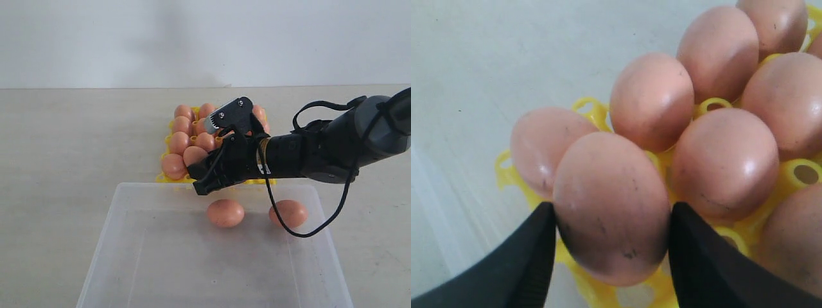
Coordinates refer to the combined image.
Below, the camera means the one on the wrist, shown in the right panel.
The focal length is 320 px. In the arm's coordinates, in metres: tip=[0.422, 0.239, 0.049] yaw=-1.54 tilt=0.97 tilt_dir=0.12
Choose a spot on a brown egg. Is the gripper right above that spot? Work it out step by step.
Brown egg: at (609, 183)
Where the gripper would land: (613, 224)
Gap right in the image: about 0.001 m
Gap up in the image: about 0.003 m
Image right, in the arm's axes = (cos(yaw), sin(yaw)) = (cos(-1.54), sin(-1.54)) = (0.031, -1.000)
Image up, in the arm's axes = (-sin(yaw), cos(yaw)) = (1.000, 0.031)
Move = gap right * image right + gap up * image up = 0.001 * (0.031, -1.000) + 0.003 * (1.000, 0.031) = (0.003, -0.001) m
Target = tip + move = (0.422, 0.239) + (0.003, -0.001) = (0.425, 0.238) m
Distance to move = sqrt(0.003^2 + (-0.001)^2) = 0.003 m
Lined up (within 0.02 m)? 0.003 < 0.02, so yes
